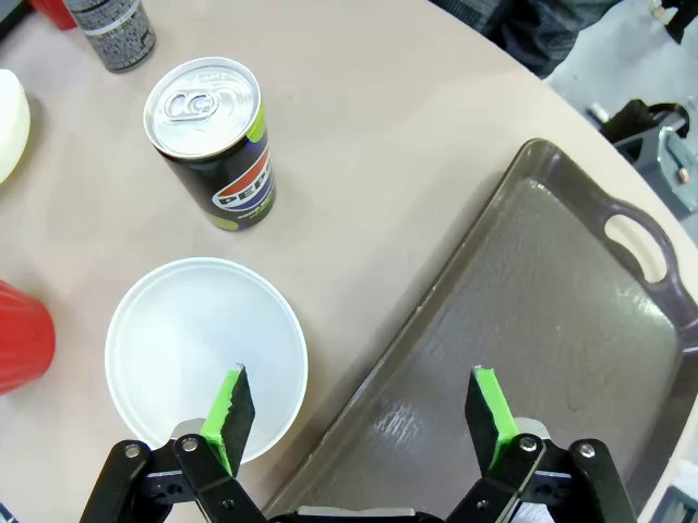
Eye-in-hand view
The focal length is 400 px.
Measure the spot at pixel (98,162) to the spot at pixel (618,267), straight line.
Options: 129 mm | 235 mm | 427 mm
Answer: 427 mm
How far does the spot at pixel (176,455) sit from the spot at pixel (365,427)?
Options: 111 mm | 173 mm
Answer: 173 mm
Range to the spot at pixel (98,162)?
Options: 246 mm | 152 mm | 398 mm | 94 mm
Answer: 246 mm
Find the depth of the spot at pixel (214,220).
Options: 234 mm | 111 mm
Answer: 234 mm
